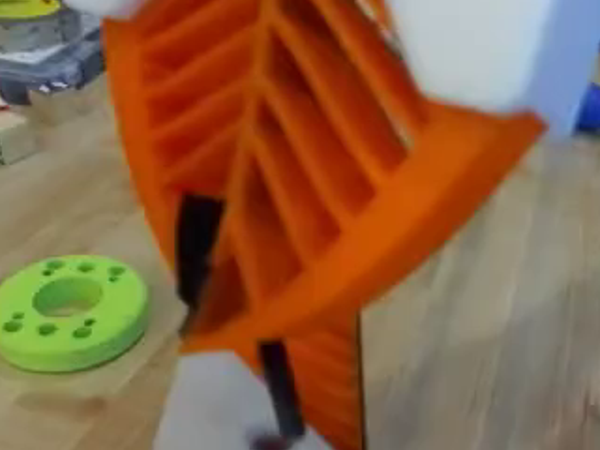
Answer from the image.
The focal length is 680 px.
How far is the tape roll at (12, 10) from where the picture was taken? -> roughly 28.9 inches
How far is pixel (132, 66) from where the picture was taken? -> roughly 5.4 inches
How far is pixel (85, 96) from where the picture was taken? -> roughly 27.1 inches
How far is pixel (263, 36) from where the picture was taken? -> roughly 4.6 inches
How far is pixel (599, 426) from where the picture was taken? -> roughly 14.0 inches
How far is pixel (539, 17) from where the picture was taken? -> roughly 3.3 inches
